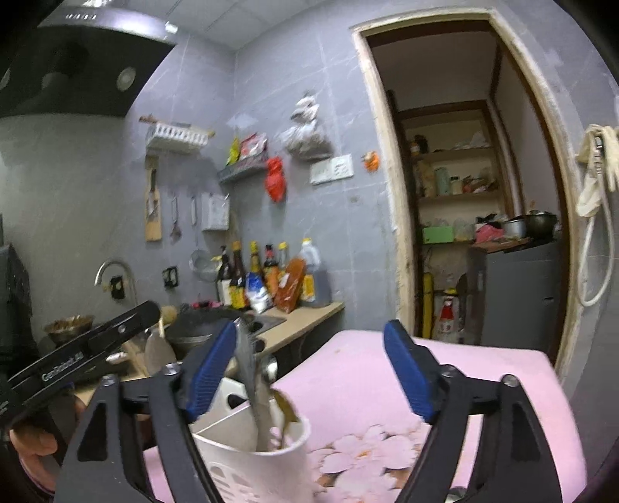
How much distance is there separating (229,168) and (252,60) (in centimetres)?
75.8

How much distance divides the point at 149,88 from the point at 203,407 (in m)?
1.211

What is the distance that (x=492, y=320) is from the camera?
85.4 cm

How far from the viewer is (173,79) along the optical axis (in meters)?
0.769

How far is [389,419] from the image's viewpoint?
0.245 metres

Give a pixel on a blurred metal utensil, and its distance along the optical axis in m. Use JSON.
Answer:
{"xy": [247, 371], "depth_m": 0.158}

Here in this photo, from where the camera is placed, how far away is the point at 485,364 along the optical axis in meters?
0.292

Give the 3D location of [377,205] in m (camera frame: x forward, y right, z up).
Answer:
(0.786, 0.242, 0.184)

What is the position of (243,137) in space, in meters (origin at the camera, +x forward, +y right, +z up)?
(1.084, -0.327, 0.621)

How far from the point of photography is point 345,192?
838 millimetres

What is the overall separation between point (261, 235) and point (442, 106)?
189.9 centimetres

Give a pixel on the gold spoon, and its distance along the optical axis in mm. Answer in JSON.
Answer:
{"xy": [286, 411], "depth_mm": 129}

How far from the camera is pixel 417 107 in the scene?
1.607 meters

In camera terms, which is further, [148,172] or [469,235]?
[469,235]

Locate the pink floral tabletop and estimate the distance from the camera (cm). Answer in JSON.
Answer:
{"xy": [387, 406], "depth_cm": 27.1}

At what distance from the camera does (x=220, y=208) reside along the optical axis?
3.203ft

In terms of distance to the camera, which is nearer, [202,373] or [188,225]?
[202,373]

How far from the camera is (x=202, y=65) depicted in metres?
0.896

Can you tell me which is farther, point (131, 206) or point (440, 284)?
point (440, 284)

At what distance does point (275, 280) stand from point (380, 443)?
805 mm
